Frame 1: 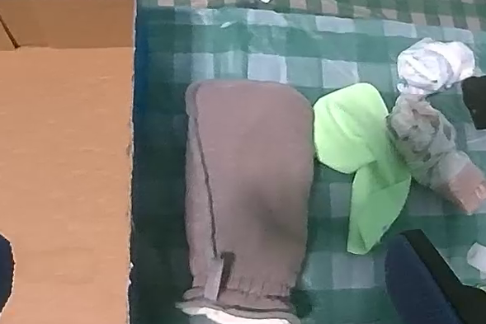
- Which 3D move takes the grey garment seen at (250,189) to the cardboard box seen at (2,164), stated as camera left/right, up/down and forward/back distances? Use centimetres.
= left: 20.5; up: 1.0; forward: 4.0
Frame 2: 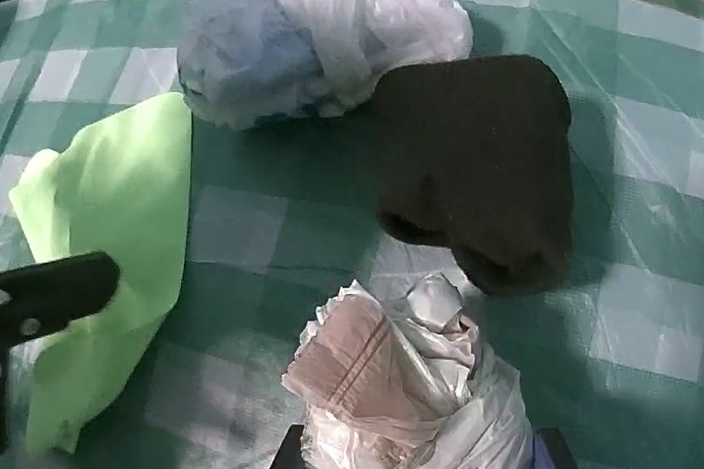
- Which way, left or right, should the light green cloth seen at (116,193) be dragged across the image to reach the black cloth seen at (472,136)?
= right
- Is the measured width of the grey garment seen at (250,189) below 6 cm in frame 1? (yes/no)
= no
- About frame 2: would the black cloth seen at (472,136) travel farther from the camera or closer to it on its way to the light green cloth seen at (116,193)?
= farther
